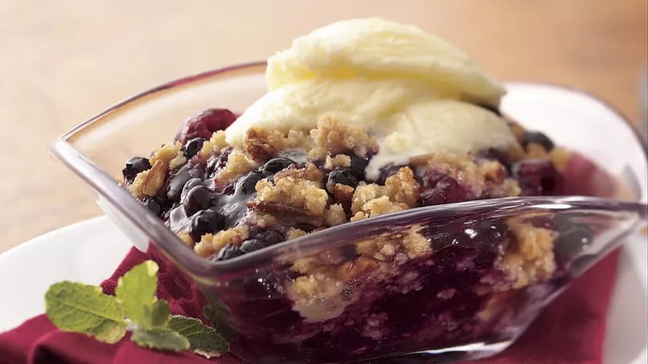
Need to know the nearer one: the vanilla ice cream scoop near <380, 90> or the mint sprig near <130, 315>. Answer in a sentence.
The mint sprig sits closer.

